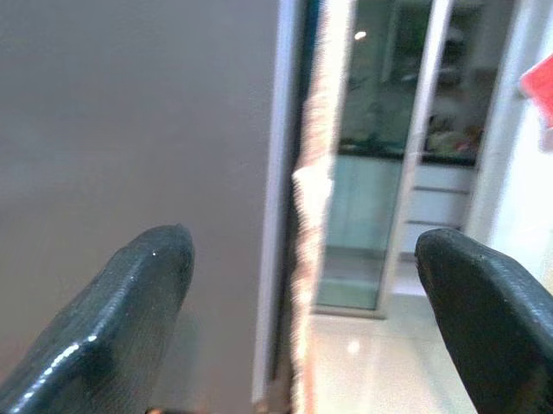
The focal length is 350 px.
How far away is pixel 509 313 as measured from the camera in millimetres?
63

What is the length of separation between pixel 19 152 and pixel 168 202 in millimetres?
113

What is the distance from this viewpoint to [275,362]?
11.76 inches

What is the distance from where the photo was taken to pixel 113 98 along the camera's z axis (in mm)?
237

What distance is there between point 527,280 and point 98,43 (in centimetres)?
25.7

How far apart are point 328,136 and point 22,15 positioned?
0.696 feet

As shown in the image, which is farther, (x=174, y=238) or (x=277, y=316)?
(x=277, y=316)

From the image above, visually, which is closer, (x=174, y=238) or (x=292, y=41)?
(x=174, y=238)

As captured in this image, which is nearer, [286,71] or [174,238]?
[174,238]

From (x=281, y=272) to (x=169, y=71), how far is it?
16.1 centimetres

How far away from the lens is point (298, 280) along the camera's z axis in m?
0.267

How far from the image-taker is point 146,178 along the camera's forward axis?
0.253 meters

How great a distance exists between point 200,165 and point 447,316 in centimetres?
19.8

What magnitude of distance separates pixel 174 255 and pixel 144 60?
0.190 meters

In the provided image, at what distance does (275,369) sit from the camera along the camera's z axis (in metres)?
0.302

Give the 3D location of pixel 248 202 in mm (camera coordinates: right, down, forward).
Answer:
(-22, -3, 254)

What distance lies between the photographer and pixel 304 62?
0.755 ft

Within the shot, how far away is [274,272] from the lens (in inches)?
10.47

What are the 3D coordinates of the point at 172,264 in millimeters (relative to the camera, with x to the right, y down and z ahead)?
(-24, 13, 81)

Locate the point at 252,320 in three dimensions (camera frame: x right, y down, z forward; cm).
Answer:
(-2.1, 9.1, 28.3)

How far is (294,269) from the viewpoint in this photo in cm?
26.5
